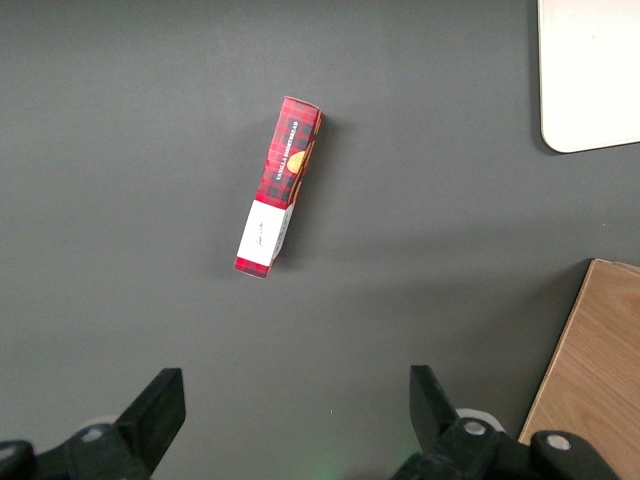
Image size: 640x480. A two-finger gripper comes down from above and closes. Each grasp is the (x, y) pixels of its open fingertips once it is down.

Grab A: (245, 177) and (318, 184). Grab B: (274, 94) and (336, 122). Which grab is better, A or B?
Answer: A

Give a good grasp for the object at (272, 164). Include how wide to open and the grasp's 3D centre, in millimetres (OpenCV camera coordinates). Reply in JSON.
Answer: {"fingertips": [[255, 182], [301, 197]], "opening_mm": 59, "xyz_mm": [-54, -68, 475]}

